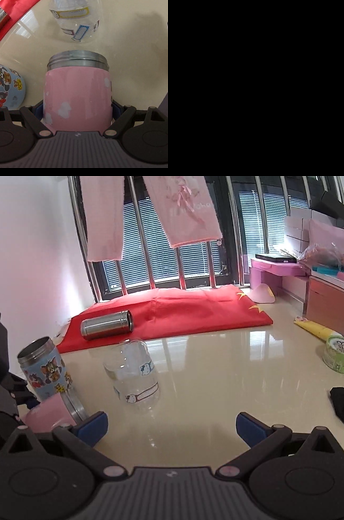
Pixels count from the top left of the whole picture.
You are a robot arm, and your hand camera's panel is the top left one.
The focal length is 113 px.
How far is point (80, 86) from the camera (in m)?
0.09
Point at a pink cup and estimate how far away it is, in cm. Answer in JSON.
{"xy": [77, 91], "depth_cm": 9.3}
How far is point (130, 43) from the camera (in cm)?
17.3
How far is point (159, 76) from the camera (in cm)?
14.7
